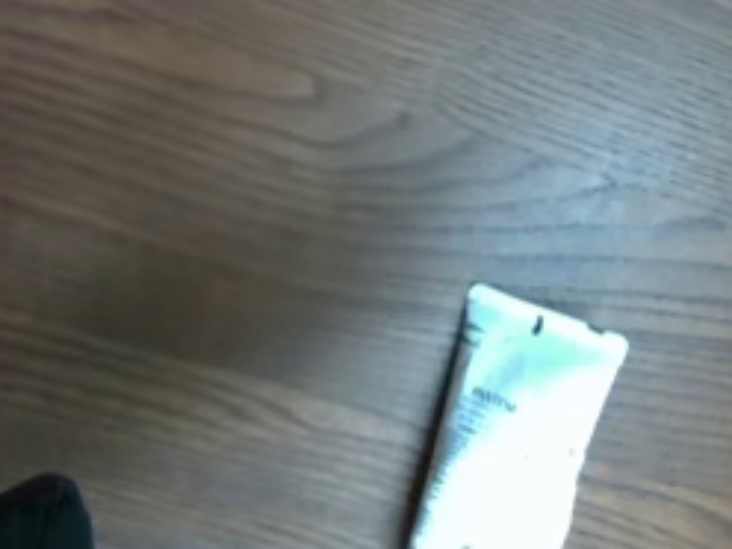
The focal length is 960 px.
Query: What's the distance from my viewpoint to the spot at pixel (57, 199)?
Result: 0.400 m
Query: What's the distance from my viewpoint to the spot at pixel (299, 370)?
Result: 0.406 m
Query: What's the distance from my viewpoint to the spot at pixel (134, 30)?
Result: 0.395 m
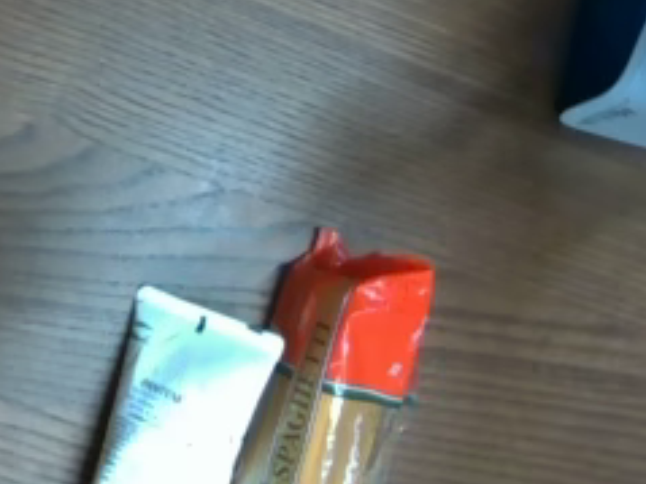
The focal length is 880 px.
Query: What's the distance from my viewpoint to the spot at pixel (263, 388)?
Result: 0.392 m
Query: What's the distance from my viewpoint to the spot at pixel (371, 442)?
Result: 0.417 m
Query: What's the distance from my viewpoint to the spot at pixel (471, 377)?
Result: 0.467 m
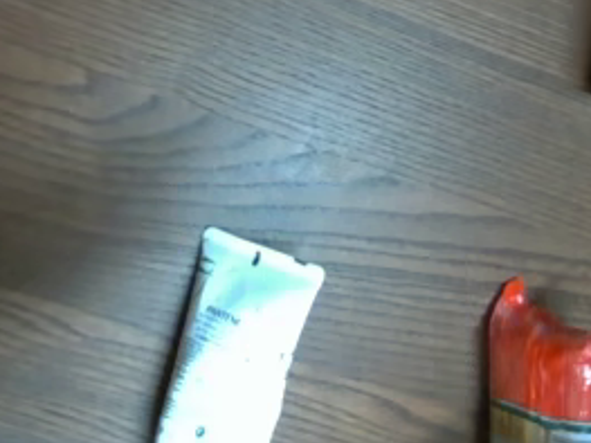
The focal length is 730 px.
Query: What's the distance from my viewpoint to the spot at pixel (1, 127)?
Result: 0.374 m
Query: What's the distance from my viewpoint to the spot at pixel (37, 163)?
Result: 0.380 m
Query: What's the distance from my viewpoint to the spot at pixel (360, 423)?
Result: 0.435 m
